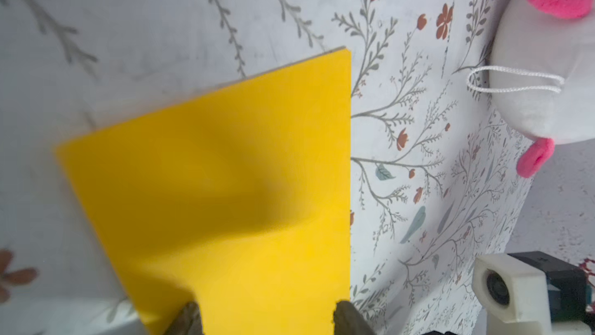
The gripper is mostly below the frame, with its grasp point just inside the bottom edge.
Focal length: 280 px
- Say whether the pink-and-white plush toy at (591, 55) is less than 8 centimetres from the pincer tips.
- Nope
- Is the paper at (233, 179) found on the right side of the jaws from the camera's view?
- Nope
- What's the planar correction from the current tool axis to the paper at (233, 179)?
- Left by 1.1 centimetres, up by 4.2 centimetres
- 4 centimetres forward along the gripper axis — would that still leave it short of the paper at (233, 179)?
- Nope
